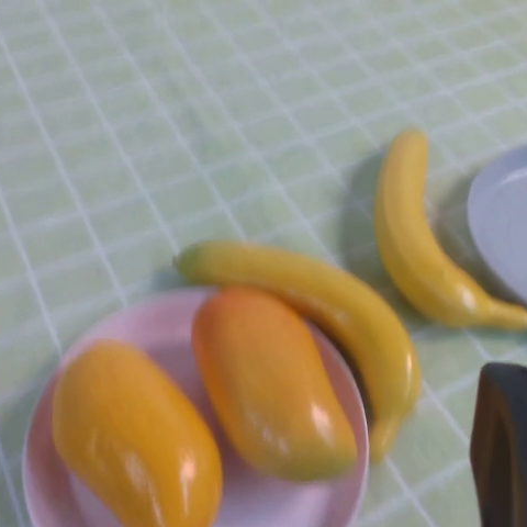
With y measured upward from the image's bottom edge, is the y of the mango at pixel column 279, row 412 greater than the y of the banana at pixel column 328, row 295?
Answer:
No
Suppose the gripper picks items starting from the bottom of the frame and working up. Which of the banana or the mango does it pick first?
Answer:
The mango
